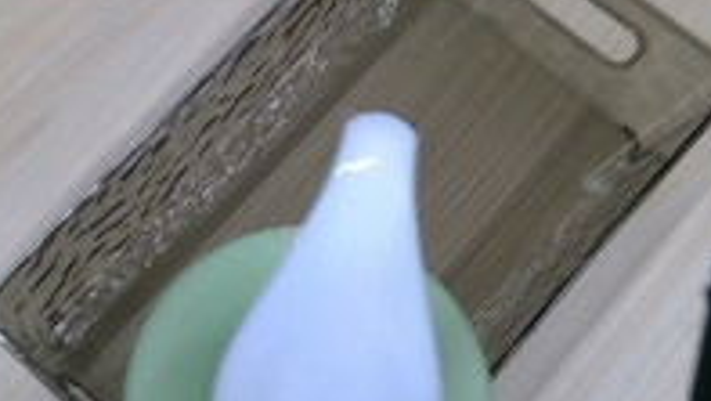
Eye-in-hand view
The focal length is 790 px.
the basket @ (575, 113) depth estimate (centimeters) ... 39.3
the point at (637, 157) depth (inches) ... 14.7
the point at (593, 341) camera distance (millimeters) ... 365
